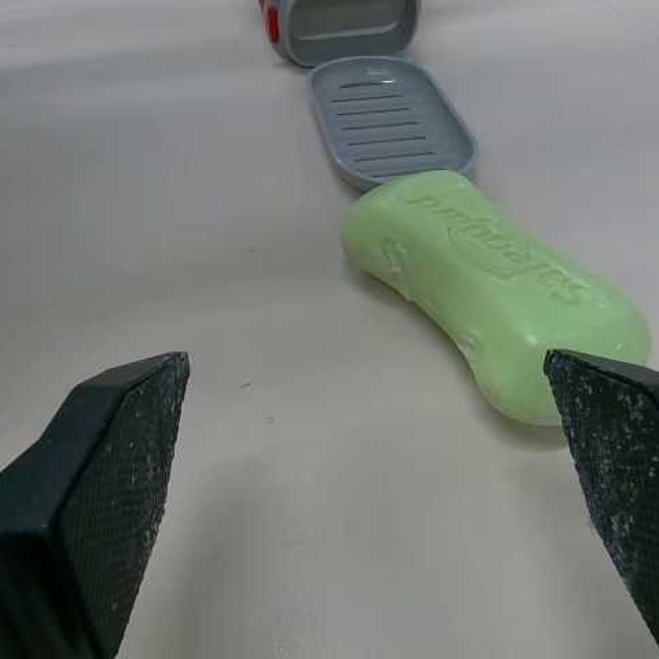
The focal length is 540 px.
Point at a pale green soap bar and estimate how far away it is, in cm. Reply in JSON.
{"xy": [510, 298], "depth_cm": 13.2}
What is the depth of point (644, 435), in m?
0.074
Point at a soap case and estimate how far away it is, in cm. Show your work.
Location: (390, 126)
Edges: (321, 129), (454, 109)
Size in pixels = √((454 - 321)² + (129 - 109)²) = 134 px
Physical size ≈ 5.9 cm
Depth = focal length · physical size / size in pixels = 540 · 5.9 / 134 = 23.8 cm
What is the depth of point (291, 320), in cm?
15.9
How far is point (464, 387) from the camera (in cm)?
14.6
